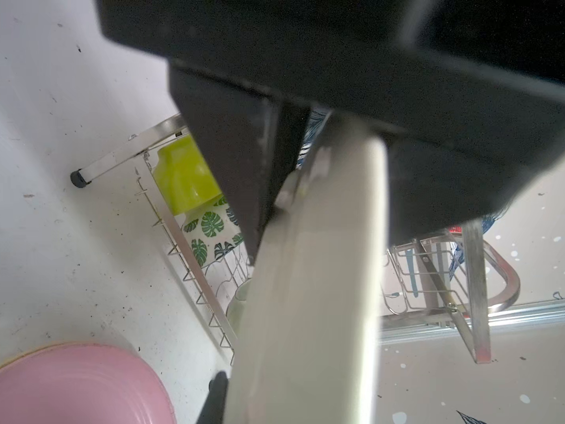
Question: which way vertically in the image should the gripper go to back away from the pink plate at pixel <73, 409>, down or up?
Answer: up

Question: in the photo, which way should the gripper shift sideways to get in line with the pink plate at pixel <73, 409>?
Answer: left

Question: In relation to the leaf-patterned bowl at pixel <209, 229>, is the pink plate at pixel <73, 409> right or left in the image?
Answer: left

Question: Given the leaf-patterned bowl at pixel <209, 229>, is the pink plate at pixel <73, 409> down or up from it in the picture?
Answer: down

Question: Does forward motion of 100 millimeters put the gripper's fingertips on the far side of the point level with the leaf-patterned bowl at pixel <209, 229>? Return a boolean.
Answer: false

